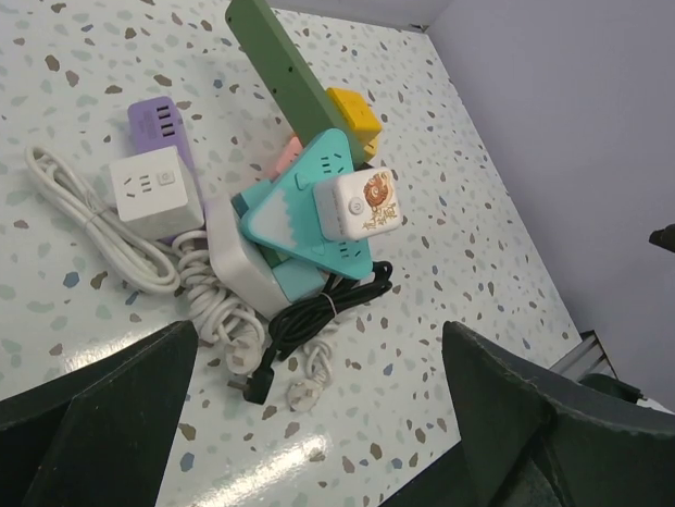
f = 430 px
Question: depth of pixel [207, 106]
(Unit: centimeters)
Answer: 53.8 centimeters

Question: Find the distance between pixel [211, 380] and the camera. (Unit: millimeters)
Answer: 416 millimeters

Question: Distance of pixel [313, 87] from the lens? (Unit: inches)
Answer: 17.9 inches

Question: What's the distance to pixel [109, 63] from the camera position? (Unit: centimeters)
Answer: 48.7 centimeters

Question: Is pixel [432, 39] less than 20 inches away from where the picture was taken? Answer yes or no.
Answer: no

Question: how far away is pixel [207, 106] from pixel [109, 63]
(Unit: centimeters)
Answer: 11.5 centimeters

